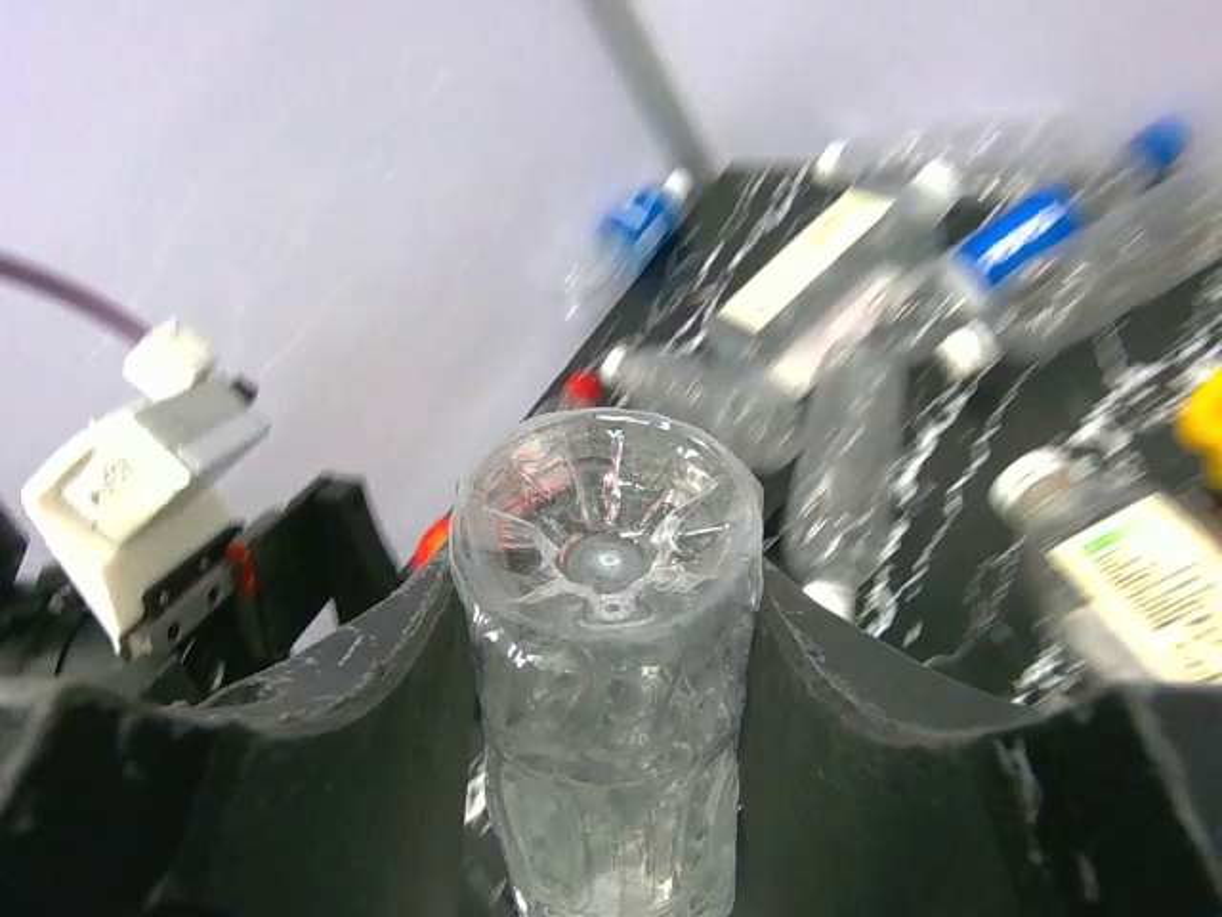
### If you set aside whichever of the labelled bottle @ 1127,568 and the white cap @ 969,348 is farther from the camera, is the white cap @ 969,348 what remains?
no

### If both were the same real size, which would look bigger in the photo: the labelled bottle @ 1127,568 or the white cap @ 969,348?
the labelled bottle

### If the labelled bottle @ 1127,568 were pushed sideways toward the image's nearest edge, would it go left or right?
right

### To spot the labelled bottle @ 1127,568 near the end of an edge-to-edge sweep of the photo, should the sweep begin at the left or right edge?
left

